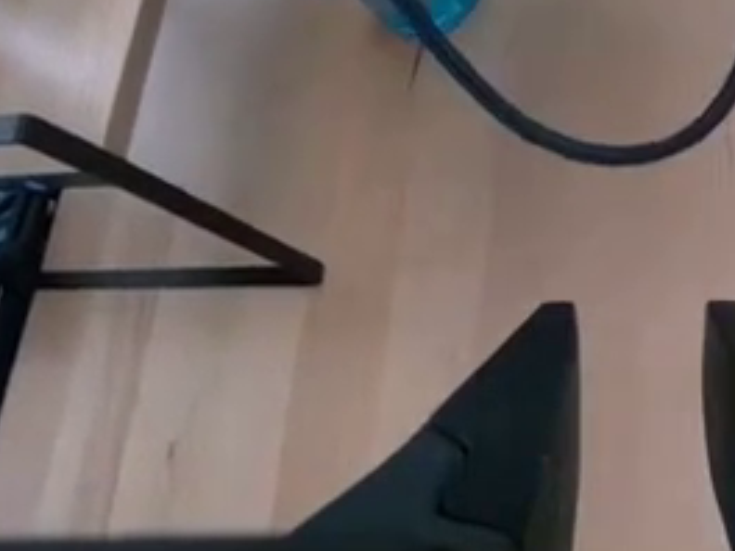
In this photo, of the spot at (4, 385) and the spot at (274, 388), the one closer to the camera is the spot at (274, 388).
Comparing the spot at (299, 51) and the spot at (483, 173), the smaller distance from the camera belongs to the spot at (483, 173).
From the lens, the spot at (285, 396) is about 18.1 in away.
